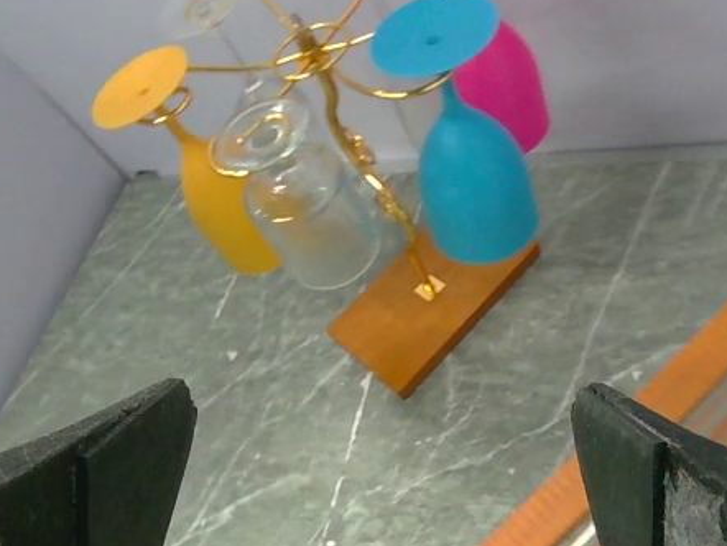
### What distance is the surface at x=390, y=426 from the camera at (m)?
0.623 metres

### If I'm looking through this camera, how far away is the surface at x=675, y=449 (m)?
0.096 metres

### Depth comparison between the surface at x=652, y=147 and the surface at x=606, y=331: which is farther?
the surface at x=652, y=147

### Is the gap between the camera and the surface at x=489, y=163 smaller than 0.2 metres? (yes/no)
no

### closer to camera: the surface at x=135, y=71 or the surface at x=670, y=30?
the surface at x=135, y=71

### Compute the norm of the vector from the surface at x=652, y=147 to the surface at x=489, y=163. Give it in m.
0.370 metres

